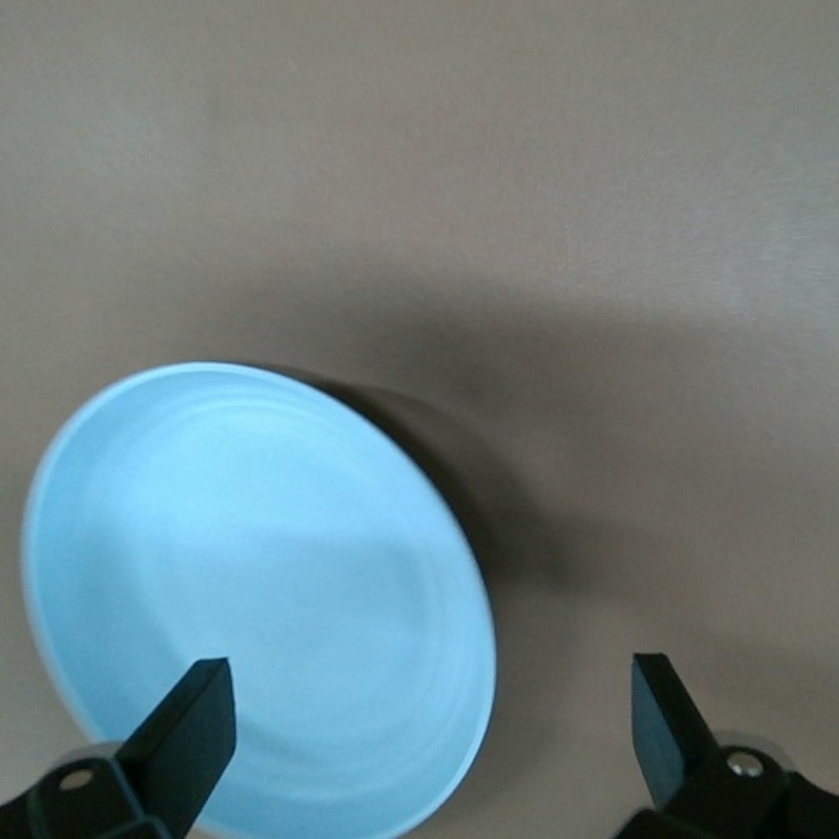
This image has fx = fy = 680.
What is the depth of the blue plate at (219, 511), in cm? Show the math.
Real span ≈ 19.2 cm
Edges: (56, 437), (465, 770)
Apparent span = √((465 - 56)² + (770 - 437)²) = 527 px
Depth = focal length · real span / apparent span = 680 · 19.2 / 527 = 24.8 cm
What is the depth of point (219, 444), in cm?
26.4
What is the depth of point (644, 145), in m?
0.214
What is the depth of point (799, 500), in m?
0.220
